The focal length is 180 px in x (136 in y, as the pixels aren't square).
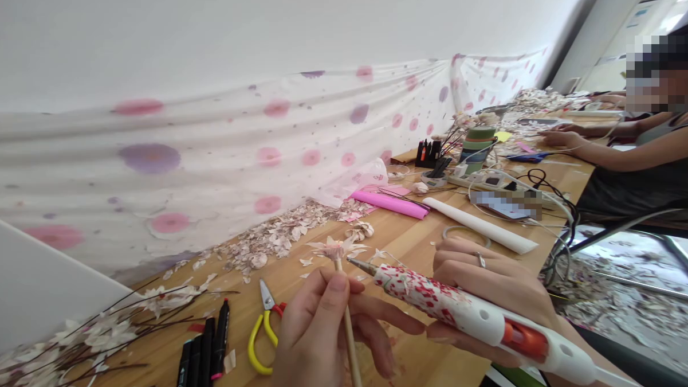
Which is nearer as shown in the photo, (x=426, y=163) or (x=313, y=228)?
(x=313, y=228)

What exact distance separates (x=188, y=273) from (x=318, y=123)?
67.2 cm

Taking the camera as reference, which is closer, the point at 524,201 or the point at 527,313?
the point at 527,313

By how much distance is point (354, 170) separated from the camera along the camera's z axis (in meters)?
0.76

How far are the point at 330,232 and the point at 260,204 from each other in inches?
10.10

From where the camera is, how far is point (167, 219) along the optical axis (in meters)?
0.41

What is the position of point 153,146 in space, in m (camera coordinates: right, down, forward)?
(-0.389, -0.126, 0.330)

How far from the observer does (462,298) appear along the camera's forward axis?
116 mm

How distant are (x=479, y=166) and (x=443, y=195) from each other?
0.19m

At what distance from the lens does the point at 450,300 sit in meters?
0.11

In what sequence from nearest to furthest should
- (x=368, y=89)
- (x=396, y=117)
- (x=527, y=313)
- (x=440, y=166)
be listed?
(x=527, y=313)
(x=368, y=89)
(x=440, y=166)
(x=396, y=117)

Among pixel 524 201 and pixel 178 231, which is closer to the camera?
pixel 178 231

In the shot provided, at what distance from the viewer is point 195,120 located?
13.99 inches

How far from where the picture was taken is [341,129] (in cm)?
63.0

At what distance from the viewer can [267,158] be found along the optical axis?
501mm

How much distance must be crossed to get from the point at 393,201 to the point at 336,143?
0.33m

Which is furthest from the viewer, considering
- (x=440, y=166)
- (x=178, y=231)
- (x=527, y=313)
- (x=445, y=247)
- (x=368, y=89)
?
(x=440, y=166)

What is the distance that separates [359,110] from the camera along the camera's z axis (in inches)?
25.25

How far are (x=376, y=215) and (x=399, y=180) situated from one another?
0.931ft

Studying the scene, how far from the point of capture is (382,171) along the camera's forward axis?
0.69 metres

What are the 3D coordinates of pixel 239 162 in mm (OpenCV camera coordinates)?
(-278, -110, 454)

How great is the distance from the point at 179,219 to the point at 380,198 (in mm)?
578

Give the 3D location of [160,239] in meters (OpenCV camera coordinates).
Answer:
(-0.475, 0.158, 0.422)
